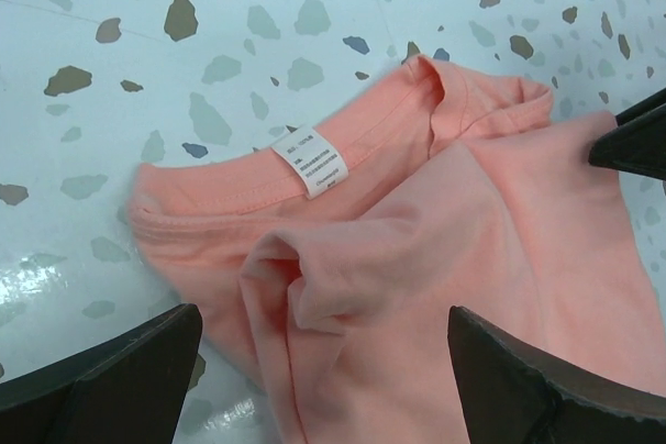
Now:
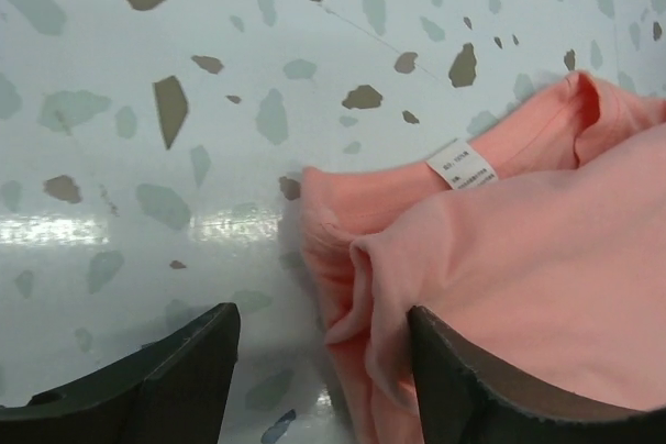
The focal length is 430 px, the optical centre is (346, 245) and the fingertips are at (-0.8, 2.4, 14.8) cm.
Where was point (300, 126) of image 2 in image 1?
[0, 129]
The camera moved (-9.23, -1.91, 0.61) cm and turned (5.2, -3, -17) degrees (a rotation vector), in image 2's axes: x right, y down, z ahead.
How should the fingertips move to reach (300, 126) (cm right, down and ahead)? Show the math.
In image 1: (0, 129)
Lens distortion: small
Corrected for the turn = (0, 129) rotated by (-5.2, 3, 17) degrees = (84, 87)
Shift in x = 84 - 300 = -216 px
Pixels from centre = 84 - 346 = -262 px
Depth = (focal length * move right - pixels from centre * move ahead) / shift = (430 * (-9.23) - (-262) * 0.61) / (-216) = (-3968.9 - (-159.82)) / (-216) = -3809.08 / (-216) = 17.6 cm
Right of the camera = (x - centre x) * depth / focal length = (300 - 346) * 17.6 / 430 = -1.9 cm
Down from the camera = (y - centre y) * depth / focal length = (126 - 245) * 17.6 / 430 = -4.9 cm
Offset = (right, down, depth) - fingertips = (-1.9, -4.9, 17.6) - (-0.8, 2.4, 14.8) = (-1.1, -7.3, 2.8) cm
Between the fingers? no
